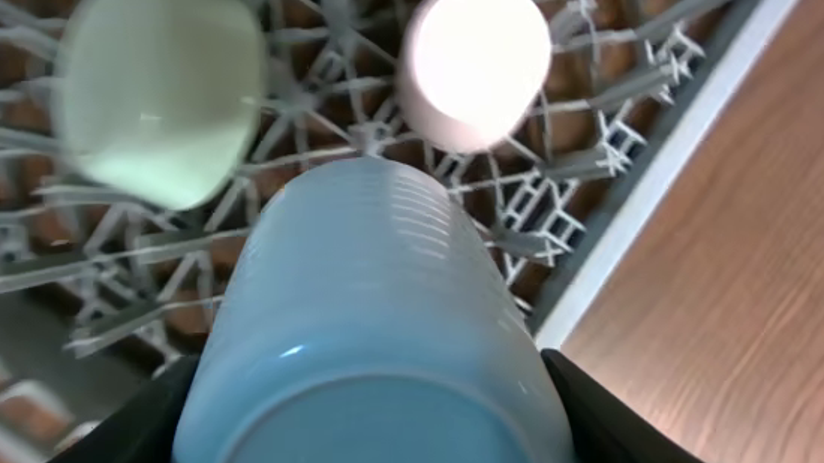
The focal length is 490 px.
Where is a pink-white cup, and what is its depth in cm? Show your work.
Location: (475, 60)
Opposite edges: (406, 31), (535, 96)
Size in the image = √((535 - 406)² + (96 - 31)²) = 144 px
True size ≈ 6.1 cm
Distance from the camera = focal length × true size / size in the image = 490 × 6.1 / 144 = 20.8 cm
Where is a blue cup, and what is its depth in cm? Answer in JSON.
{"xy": [373, 322], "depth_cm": 6.8}
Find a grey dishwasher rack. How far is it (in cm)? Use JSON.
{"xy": [603, 162], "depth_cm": 29.2}
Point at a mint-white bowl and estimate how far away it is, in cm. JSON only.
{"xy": [164, 84], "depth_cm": 20.1}
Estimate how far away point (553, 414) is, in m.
0.073
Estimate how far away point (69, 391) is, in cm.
26.5
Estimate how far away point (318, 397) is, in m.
0.067
